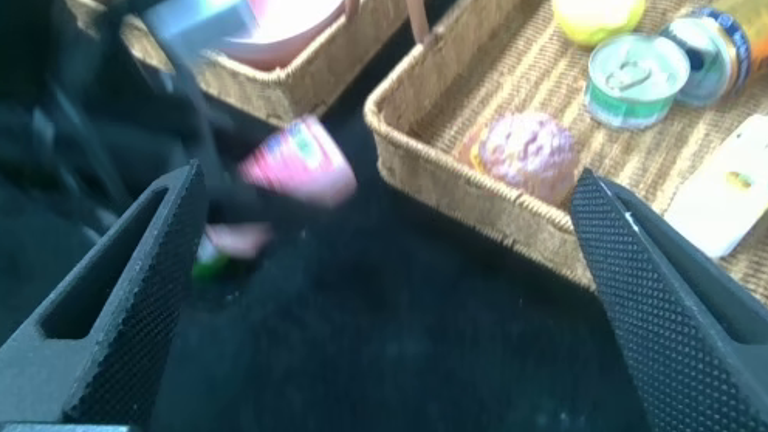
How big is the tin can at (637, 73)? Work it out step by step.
Actual span ≈ 7.1 cm
Opposite edges: (637, 34), (637, 127)
Span in pixels = 127 - 34 = 93 px
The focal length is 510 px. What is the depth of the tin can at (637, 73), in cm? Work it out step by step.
Depth = focal length × actual span / span in pixels = 510 × 7.1 / 93 = 38.9 cm
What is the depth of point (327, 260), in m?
0.38
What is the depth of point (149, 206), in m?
0.10
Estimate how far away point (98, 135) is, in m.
0.22
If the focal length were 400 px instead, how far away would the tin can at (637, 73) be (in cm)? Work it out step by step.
Depth = focal length × actual span / span in pixels = 400 × 7.1 / 93 = 30.5 cm
